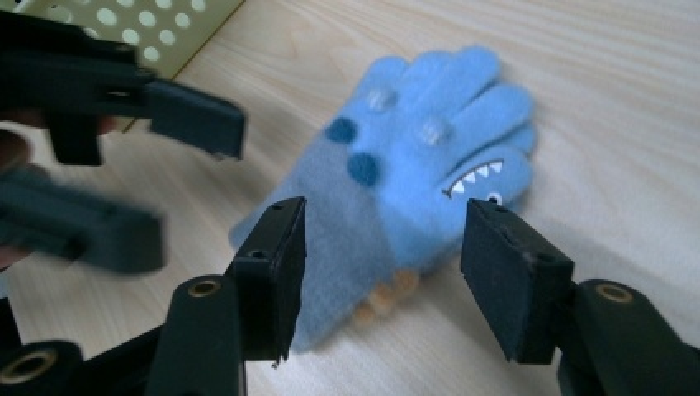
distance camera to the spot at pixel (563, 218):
12.9 centimetres.
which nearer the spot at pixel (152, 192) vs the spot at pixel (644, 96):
The spot at pixel (644, 96).
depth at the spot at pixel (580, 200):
12.9 centimetres.
